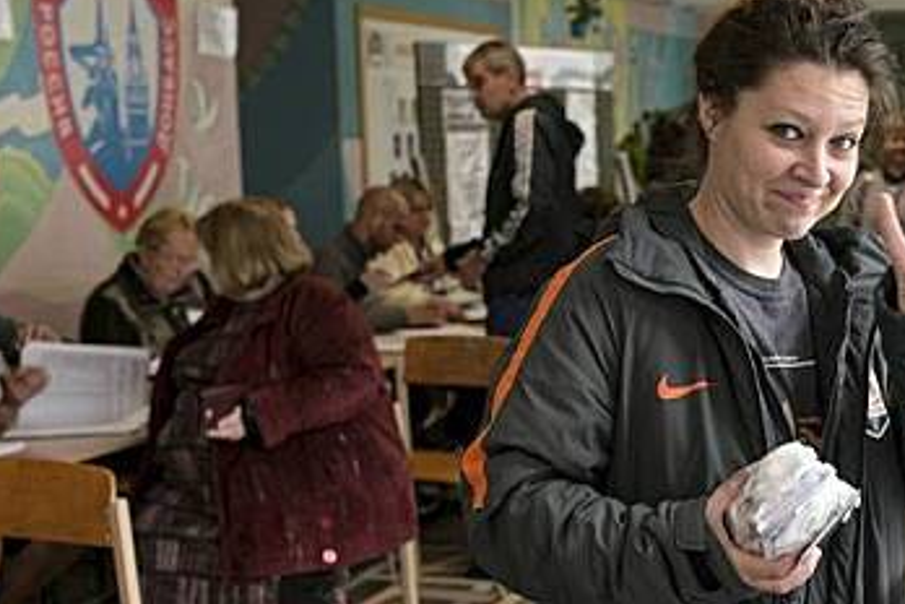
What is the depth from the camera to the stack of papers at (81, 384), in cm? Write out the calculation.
Edges: (18, 409), (149, 409)
Physical size parallel to the image plane ≈ 32.2 cm
Apparent size = 149 - 18 = 131 px
Focal length ≈ 1670 px
Distance from the camera = focal length × physical size / apparent size = 1670 × 32.2 / 131 = 410.5 cm
